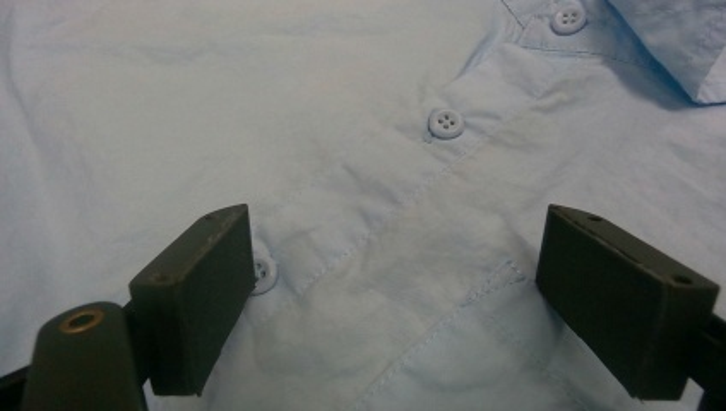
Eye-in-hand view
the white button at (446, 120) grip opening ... 0.012m
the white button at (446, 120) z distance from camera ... 0.120m
